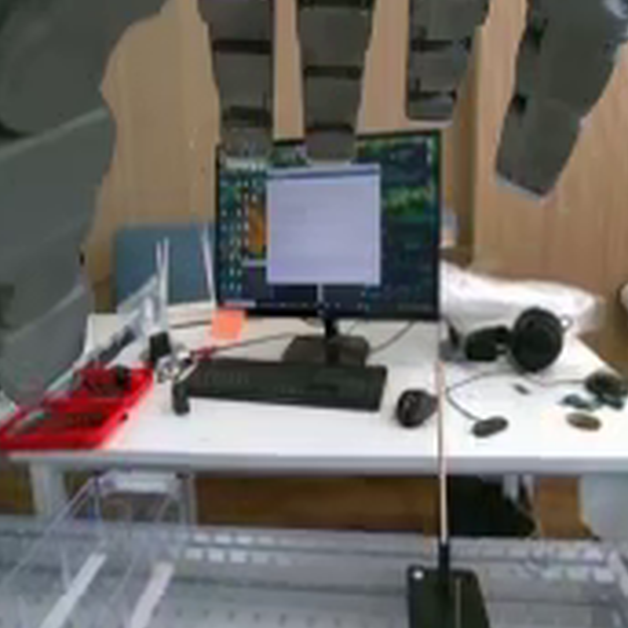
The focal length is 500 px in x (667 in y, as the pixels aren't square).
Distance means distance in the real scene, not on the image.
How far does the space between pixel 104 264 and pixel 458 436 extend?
271.8cm

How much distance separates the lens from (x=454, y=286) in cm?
118.3

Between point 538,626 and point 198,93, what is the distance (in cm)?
284.5

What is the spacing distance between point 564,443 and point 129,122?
110.05 inches

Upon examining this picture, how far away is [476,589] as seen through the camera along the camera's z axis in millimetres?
473

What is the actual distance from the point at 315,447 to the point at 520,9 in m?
2.279

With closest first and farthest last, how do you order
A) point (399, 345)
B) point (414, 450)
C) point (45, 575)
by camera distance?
point (45, 575) → point (414, 450) → point (399, 345)

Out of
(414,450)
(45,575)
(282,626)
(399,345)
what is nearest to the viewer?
(282,626)

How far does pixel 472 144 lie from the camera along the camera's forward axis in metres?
2.622

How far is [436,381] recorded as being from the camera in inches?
42.74

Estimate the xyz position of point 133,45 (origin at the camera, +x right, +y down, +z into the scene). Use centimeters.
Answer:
(-105.5, -118.2, 288.0)

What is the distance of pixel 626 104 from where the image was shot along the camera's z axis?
2.493 meters

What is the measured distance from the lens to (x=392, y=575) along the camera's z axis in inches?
19.78

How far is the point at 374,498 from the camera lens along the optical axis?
2057 millimetres

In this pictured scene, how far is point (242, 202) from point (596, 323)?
0.917 metres

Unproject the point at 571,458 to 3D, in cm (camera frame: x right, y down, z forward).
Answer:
(41.8, 17.6, 81.2)

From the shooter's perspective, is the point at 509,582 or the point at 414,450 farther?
the point at 414,450

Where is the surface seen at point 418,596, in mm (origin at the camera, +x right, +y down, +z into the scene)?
(97, 199, 469)

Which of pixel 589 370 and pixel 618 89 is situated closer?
pixel 589 370

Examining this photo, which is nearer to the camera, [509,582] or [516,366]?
[509,582]

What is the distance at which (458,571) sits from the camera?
1.632 feet

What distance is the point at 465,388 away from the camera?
1047 mm

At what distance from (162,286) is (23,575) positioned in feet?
3.011
